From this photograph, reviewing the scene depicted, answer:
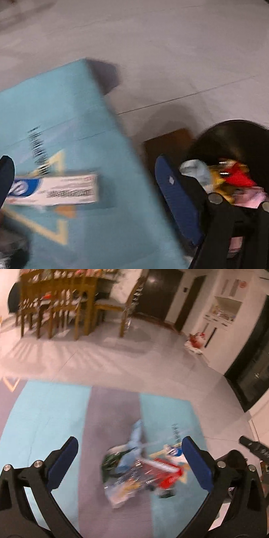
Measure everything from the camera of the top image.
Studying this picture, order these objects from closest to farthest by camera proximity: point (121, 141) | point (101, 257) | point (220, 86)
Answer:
point (101, 257) → point (121, 141) → point (220, 86)

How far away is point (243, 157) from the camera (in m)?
0.36

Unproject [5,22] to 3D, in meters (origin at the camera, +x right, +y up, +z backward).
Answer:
(-0.848, 0.747, -1.050)

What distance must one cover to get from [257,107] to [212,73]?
0.25 meters

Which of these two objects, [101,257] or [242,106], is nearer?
[101,257]

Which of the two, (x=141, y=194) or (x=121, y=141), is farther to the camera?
(x=121, y=141)

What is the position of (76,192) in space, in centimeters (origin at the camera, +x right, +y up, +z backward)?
(-7.5, -8.0, -26.7)

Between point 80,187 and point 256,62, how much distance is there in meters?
1.01

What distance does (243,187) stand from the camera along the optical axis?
340 mm

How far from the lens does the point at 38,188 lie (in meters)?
0.27

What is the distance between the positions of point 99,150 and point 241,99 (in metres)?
0.69

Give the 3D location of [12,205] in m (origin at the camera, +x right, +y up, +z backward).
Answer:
(-0.181, -0.119, -0.270)

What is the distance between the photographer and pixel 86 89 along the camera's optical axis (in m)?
0.37

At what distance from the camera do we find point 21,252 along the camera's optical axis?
8.88 inches

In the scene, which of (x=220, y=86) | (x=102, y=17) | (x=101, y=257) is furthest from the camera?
(x=102, y=17)

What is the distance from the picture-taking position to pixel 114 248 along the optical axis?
10.08 inches

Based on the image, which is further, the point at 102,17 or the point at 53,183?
the point at 102,17

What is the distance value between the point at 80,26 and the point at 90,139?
90.9cm

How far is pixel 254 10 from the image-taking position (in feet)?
3.73

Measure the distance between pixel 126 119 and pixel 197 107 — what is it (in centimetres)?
27.3

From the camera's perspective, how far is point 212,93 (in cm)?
78.1

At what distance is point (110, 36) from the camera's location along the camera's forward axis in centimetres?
93.8

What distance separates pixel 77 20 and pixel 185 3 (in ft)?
2.29
